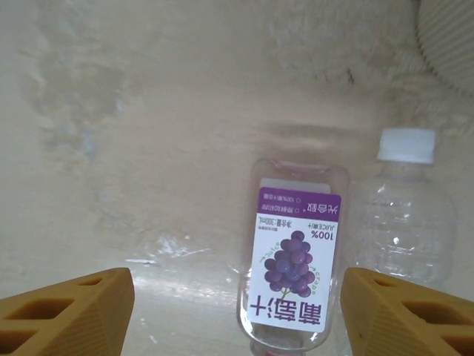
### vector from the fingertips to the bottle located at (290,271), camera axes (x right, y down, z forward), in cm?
(3.6, 2.9, 9.8)

